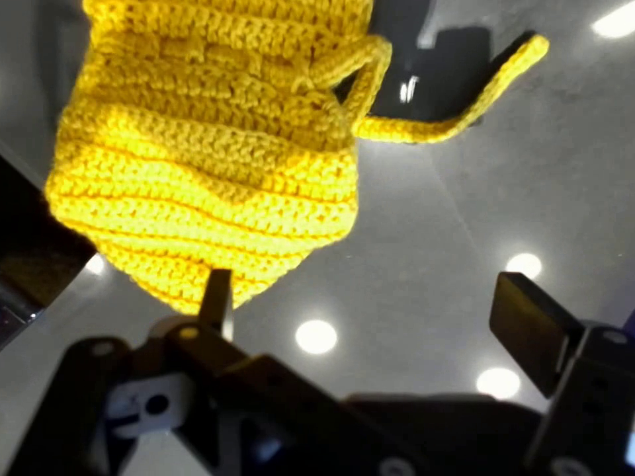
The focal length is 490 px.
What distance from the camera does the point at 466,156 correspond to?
0.280m

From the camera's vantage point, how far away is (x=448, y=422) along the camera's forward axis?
0.091 metres

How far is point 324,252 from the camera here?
0.313 metres

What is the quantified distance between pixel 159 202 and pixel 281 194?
72 mm

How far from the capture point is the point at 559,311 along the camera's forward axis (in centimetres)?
13.6

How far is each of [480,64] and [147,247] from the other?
21.3 centimetres

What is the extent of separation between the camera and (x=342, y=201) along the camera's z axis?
0.828ft

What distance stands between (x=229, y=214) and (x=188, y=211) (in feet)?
0.081

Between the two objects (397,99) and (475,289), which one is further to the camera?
(475,289)

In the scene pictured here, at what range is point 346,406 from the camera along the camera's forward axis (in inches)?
3.39

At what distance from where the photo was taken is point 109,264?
12.88 inches

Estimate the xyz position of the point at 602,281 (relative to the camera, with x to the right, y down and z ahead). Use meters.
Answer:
(0.173, 0.026, 0.311)

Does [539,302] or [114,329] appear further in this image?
[114,329]

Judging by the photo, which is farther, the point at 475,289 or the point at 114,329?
the point at 114,329

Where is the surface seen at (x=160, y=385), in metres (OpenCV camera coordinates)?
(-0.036, 0.034, 0.108)

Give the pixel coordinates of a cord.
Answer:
(422, 129)

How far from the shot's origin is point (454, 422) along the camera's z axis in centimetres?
9.1

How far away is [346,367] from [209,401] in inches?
10.34
